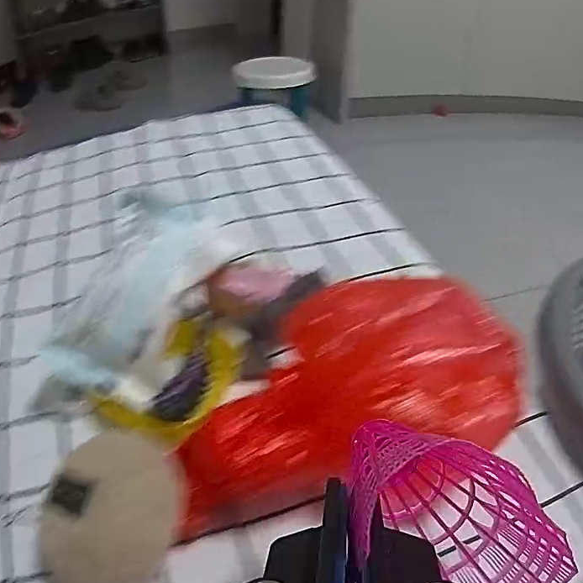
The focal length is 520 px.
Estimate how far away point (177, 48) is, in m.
2.281
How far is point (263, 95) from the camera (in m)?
1.532
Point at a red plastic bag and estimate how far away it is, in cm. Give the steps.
Position in the image: (413, 352)
Opposite edges: (193, 432), (513, 336)
Size in the image = sqrt((513 - 193)^2 + (432 - 336)^2) = 334 px
Real size: about 14.0 cm
Distance from the camera = focal length * real size / size in the image = 520 * 14.0 / 334 = 21.8 cm
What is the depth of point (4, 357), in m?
0.273
